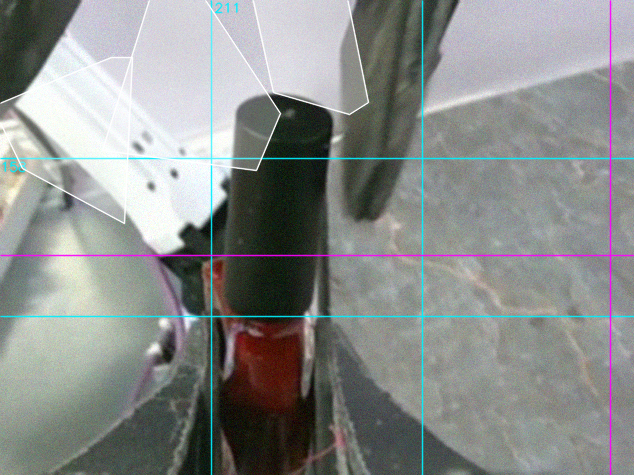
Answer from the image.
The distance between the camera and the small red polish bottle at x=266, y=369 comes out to 122 mm.
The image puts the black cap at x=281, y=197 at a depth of 109 mm.
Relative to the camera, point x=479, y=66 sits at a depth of 785 mm.
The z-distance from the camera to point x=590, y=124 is 670 mm.
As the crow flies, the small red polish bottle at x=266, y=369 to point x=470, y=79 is 715 mm.
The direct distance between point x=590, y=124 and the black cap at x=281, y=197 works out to 623 mm.
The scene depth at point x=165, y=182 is 483 mm.
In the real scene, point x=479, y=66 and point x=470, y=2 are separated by 77 mm, point to point.
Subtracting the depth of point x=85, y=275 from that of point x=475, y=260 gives -136 mm.
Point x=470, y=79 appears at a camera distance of 790 mm.
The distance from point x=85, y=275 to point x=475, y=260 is 391 mm.
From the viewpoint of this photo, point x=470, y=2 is 732 mm away.
